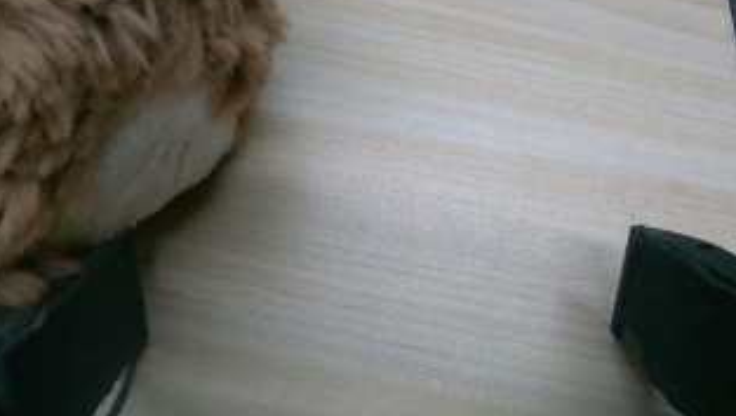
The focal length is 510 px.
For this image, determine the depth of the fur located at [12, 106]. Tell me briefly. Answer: Depth: 5.7 cm.
